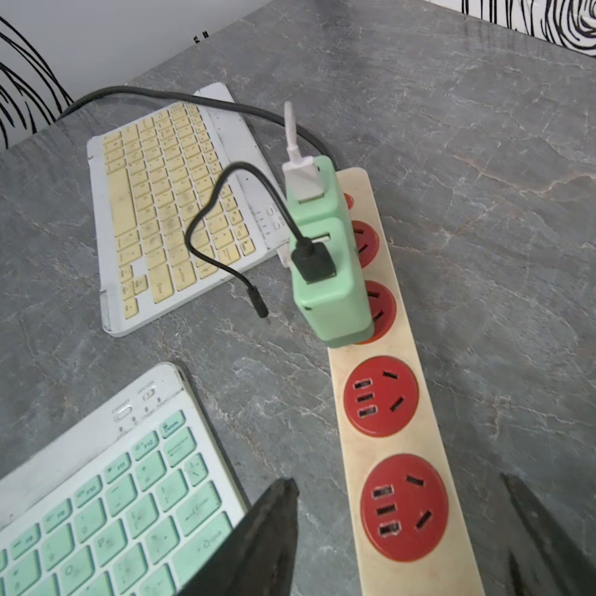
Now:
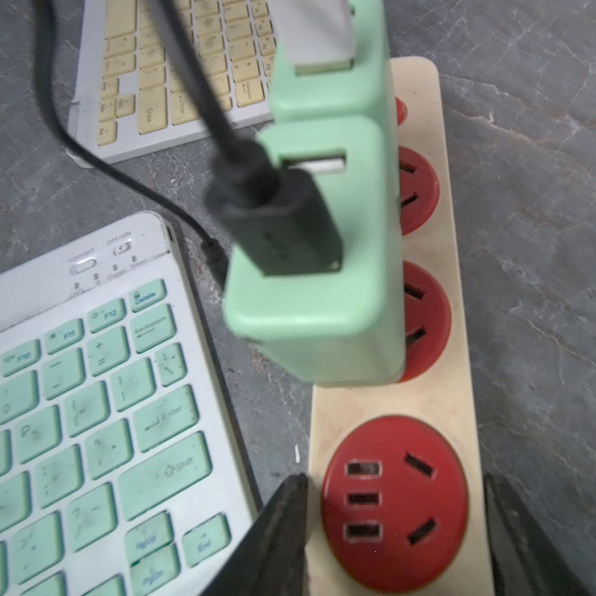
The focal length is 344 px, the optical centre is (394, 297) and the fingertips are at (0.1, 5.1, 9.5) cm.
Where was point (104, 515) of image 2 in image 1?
[166, 586]
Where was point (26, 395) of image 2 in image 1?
[97, 517]
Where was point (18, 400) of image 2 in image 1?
[92, 522]
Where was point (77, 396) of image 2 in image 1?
[134, 508]
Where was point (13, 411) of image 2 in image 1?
[89, 531]
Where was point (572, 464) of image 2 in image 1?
[470, 471]
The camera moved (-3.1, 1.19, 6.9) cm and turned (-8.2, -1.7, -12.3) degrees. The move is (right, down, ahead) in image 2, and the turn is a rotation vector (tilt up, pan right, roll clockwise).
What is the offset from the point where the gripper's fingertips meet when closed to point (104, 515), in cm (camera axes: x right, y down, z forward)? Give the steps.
In image 1: (166, 586)
Lens distortion: small, but non-square pixels can throw off triangulation
Depth ≈ 11.1 cm
Right of the camera ≈ -9.4 cm
Down from the camera ≈ 6.6 cm
From the fingertips = (right, down, depth) − fingertips = (-9.4, 6.6, 11.1) − (0.1, 5.1, 9.5) = (-9.5, 1.5, 1.6) cm
Would closing now pinch that exact spot? no
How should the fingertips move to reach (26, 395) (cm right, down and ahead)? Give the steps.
In image 1: (97, 517)
Lens distortion: small
With the camera's turn undone = (97, 517) rotated by (8.2, 1.7, 12.3) degrees = (101, 390)
Shift in x = 101 − 26 = 75 px
Pixels from centre = 101 − 394 = -293 px
Depth = (focal length × move right − pixels from centre × move ahead) ÷ shift = (344 × (-3.1) − (-293) × 6.9) ÷ 75 = (-1066.4 − (-2021.7)) ÷ 75 = 955.3 ÷ 75 = 12.7 cm
Right of the camera ≈ -13.6 cm
Down from the camera ≈ 3.4 cm
From the fingertips = (right, down, depth) − fingertips = (-13.6, 3.4, 12.7) − (0.1, 5.1, 9.5) = (-13.7, -1.7, 3.2) cm
Would closing now pinch that exact spot? no
